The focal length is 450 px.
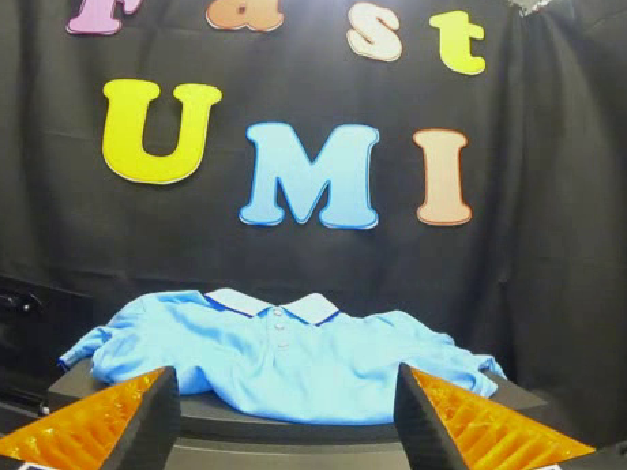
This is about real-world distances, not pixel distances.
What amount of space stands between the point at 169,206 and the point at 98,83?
0.451 m

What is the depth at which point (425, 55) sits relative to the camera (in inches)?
49.09

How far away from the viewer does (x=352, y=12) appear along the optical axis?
119.7cm

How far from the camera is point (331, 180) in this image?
1.170 meters

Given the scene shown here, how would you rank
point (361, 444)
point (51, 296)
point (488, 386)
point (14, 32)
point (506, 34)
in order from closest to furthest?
point (361, 444) → point (488, 386) → point (51, 296) → point (14, 32) → point (506, 34)

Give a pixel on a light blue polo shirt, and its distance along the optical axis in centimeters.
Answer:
(282, 353), 40.5 centimeters

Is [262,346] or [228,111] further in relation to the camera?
[228,111]

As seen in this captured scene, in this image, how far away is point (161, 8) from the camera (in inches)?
43.26

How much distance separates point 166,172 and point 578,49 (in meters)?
1.266

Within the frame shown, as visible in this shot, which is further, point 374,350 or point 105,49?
point 105,49

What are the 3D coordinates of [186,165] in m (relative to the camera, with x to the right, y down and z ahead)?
(-0.336, -0.206, 1.128)

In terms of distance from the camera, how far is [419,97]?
122.3cm

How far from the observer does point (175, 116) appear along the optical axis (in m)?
1.124

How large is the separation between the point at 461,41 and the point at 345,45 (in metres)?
0.423

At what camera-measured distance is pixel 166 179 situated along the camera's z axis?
3.665ft

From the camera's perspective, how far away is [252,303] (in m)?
0.538

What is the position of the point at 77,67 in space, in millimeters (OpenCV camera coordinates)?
(-663, -525, 1039)

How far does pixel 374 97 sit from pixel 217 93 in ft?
1.440
